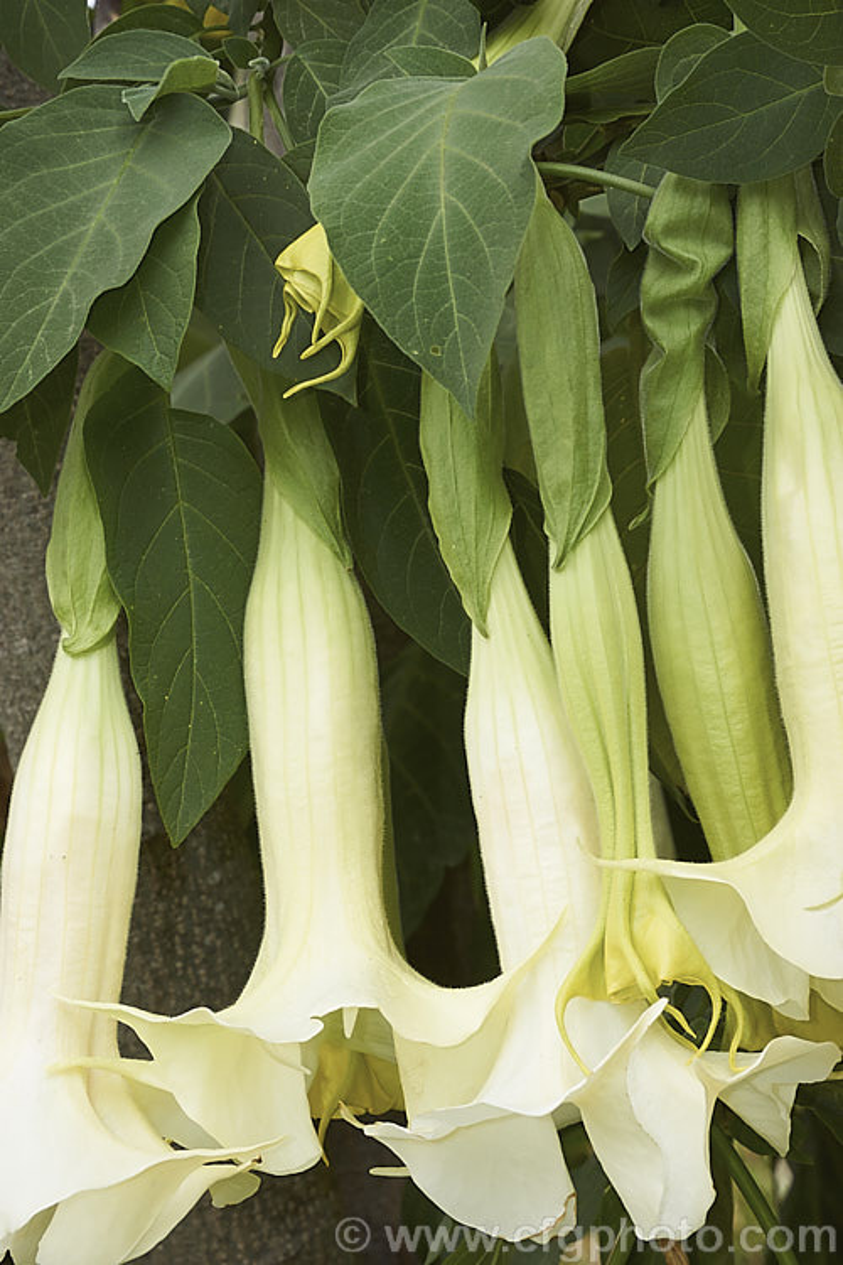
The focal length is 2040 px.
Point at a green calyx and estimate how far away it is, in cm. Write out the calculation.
Position in the image: (81, 535)
Edges: (78, 653), (105, 353)
Span in the image = √((105 − 78)² + (653 − 353)²) = 301 px
Physical span ≈ 9.3 cm
Depth = focal length × physical span ÷ span in the image = 2040 × 9.3 ÷ 301 = 63.0 cm
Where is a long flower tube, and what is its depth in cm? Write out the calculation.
Position in the image: (307, 881)
Edges: (272, 481), (297, 1169)
Span in the image = √((297 − 272)² + (1169 − 481)²) = 688 px
Physical span ≈ 19.8 cm
Depth = focal length × physical span ÷ span in the image = 2040 × 19.8 ÷ 688 = 58.7 cm
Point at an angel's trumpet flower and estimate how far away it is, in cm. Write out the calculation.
Position in the image: (708, 581)
Edges: (668, 176), (749, 1006)
Span in the image = √((749 − 668)² + (1006 − 176)²) = 834 px
Physical span ≈ 23.5 cm
Depth = focal length × physical span ÷ span in the image = 2040 × 23.5 ÷ 834 = 57.5 cm
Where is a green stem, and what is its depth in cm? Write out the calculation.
Position in the image: (596, 177)
Edges: (536, 164), (655, 191)
Span in the image = √((655 − 536)² + (191 − 164)²) = 122 px
Physical span ≈ 3.5 cm
Depth = focal length × physical span ÷ span in the image = 2040 × 3.5 ÷ 122 = 58.5 cm
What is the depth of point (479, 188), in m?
0.523
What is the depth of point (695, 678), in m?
0.568
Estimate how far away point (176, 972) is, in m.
0.790
